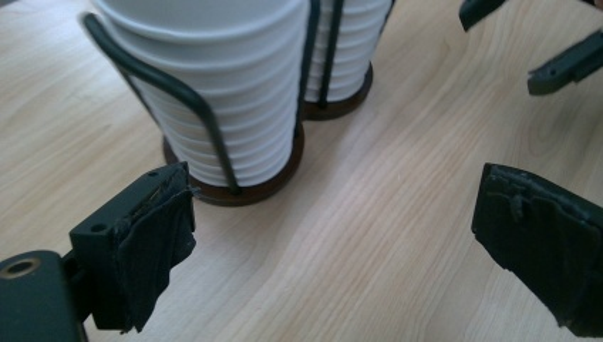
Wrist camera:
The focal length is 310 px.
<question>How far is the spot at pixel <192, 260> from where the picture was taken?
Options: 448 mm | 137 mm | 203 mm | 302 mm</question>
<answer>203 mm</answer>
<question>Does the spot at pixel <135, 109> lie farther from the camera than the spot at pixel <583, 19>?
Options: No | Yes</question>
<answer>No</answer>
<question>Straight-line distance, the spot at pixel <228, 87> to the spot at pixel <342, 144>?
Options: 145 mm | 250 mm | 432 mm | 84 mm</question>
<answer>145 mm</answer>
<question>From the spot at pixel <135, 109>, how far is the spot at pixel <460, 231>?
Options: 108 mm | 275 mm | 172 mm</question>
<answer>275 mm</answer>
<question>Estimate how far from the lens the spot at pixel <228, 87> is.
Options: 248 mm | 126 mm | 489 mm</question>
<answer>126 mm</answer>
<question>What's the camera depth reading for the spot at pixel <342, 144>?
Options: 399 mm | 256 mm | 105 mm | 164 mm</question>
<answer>256 mm</answer>
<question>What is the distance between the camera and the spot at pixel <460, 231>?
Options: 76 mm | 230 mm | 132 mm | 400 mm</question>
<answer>230 mm</answer>
